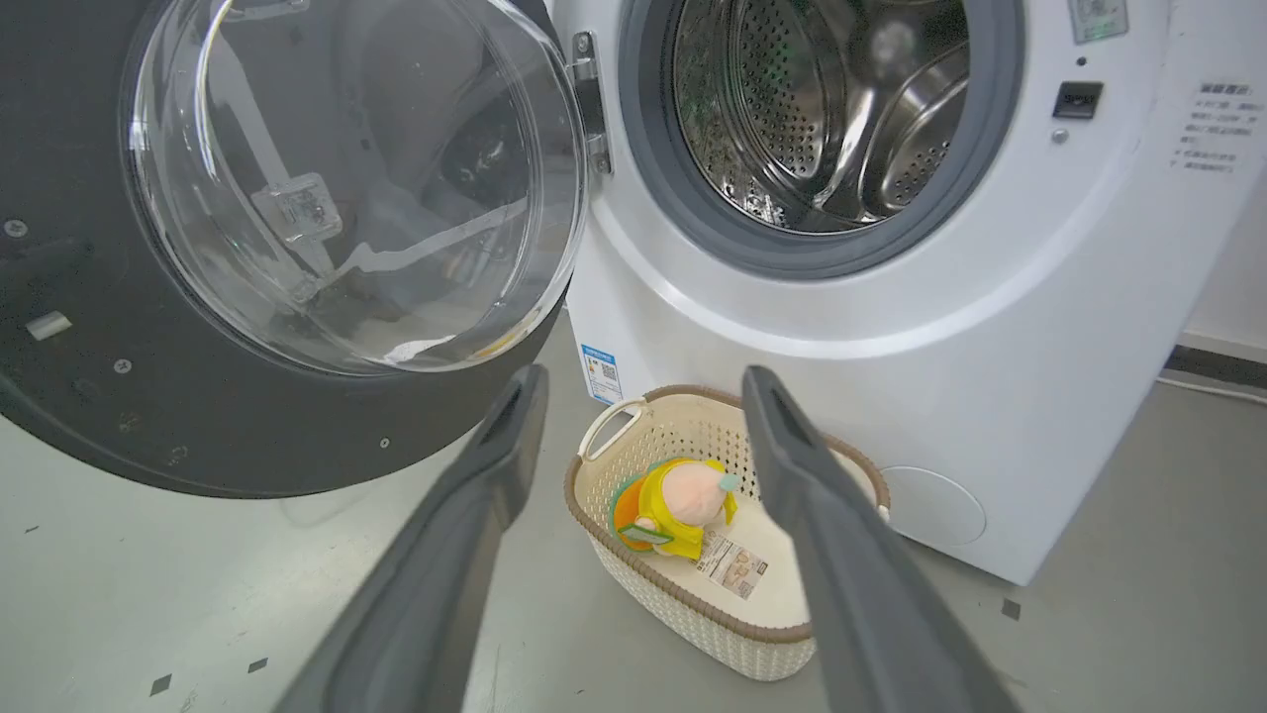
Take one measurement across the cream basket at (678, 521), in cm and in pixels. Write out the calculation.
True size ≈ 30.4 cm
Endpoints: (633, 400), (735, 671)
Size in pixels = √((735 − 633)² + (671 − 400)²) = 290 px
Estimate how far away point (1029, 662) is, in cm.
45.6
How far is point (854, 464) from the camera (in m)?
0.494
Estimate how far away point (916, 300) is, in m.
0.419
